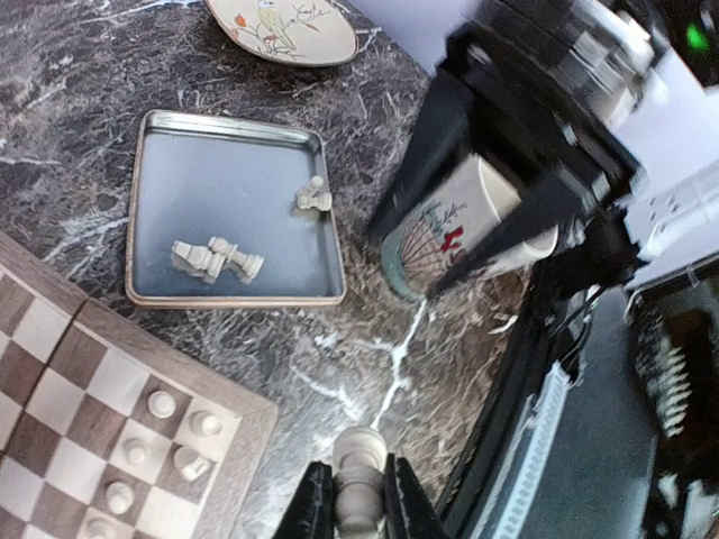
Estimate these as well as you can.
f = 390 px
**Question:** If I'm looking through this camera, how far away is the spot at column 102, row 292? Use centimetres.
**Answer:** 22.7

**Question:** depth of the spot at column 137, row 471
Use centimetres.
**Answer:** 17.9

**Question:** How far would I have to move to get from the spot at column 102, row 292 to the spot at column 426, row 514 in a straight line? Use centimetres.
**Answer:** 24.8

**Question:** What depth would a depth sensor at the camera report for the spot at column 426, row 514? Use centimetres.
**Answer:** 6.5

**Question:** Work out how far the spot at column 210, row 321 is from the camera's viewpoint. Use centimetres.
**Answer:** 26.0

